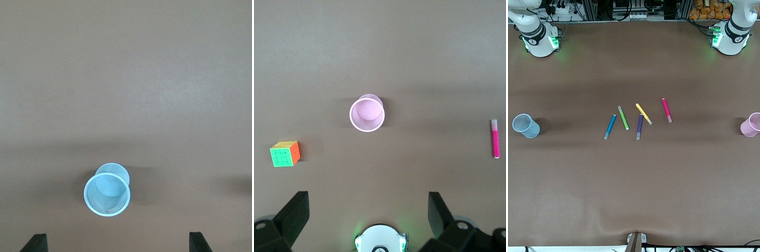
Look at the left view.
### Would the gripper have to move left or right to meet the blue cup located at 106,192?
left

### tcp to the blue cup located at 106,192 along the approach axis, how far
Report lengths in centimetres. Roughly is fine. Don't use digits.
thirty-nine centimetres

